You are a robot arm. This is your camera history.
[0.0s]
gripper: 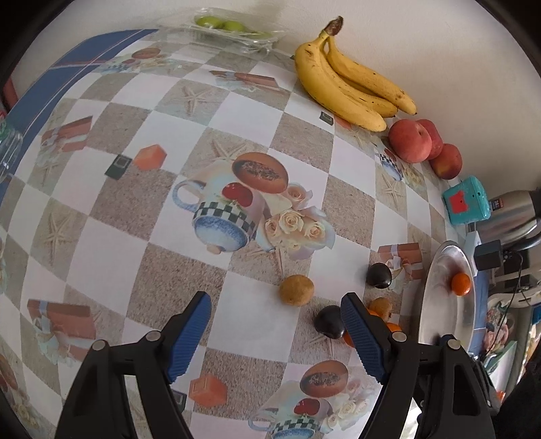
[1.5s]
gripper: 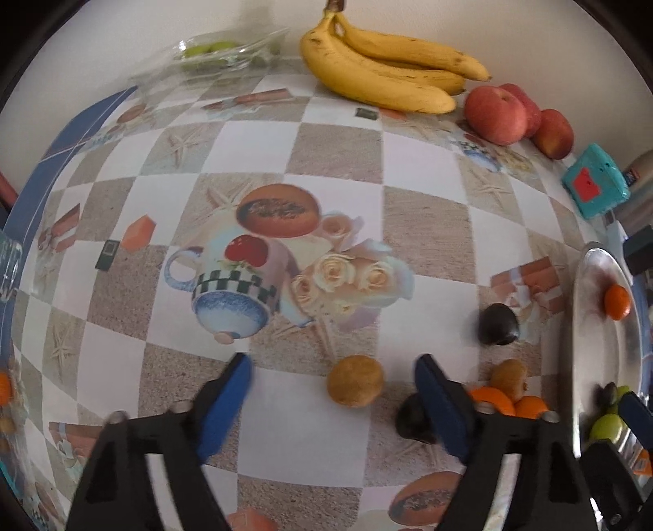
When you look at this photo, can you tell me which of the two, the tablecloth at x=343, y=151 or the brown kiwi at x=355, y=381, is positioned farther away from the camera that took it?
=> the tablecloth
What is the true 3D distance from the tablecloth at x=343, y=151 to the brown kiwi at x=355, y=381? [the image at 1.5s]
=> about 15.4 cm
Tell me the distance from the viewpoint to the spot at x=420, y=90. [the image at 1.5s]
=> about 17.0 cm
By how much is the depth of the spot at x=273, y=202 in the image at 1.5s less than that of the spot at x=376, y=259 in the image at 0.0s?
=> 5.4 cm
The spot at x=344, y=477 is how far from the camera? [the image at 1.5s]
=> about 10.4 cm
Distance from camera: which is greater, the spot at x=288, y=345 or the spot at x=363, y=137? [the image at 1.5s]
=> the spot at x=363, y=137
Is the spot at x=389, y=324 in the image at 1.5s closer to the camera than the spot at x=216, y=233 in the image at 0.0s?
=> yes
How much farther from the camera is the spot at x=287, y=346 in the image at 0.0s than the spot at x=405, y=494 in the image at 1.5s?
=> 5.3 cm
